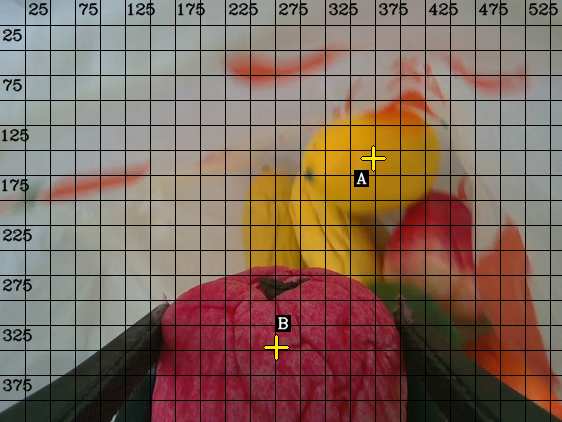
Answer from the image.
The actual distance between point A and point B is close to 13 centimeters.
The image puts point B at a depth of 7 centimeters.
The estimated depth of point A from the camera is 17 centimeters.
